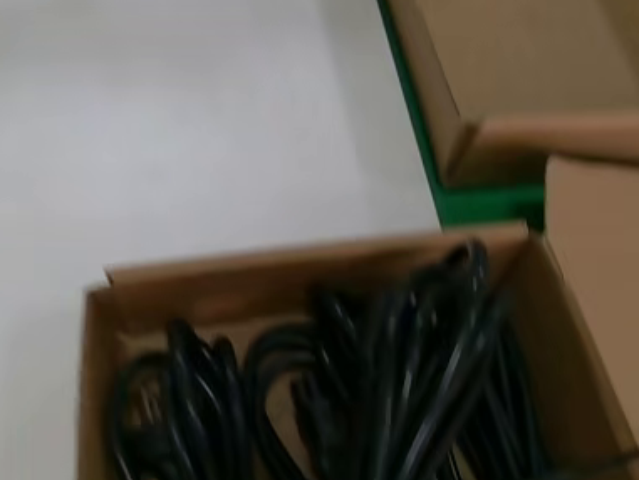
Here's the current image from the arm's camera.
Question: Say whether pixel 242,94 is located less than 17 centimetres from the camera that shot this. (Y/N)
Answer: N

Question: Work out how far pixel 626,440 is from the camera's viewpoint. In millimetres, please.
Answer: The camera is 241 millimetres from pixel 626,440.

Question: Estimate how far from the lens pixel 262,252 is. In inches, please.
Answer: Close to 9.8 inches.

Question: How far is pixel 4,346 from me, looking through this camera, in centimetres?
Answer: About 27.8 centimetres from the camera.

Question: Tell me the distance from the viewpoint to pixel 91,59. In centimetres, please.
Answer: 37.2 centimetres from the camera.

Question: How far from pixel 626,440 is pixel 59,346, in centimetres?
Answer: My estimate is 23.1 centimetres.

